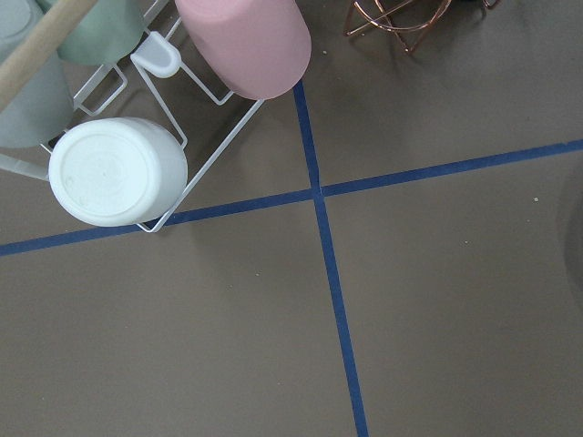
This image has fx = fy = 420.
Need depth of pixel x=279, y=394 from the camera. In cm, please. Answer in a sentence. That's 38.1 cm.
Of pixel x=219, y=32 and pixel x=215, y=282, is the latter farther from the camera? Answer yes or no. Yes.
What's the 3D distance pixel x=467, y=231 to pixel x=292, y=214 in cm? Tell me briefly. Around 16.1 cm, point to point.
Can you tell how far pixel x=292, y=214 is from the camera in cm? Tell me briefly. Roughly 38.6 cm from the viewpoint.
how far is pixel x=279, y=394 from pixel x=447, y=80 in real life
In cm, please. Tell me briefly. Roughly 32.7 cm.
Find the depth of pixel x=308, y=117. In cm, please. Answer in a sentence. It's 38.9 cm away.
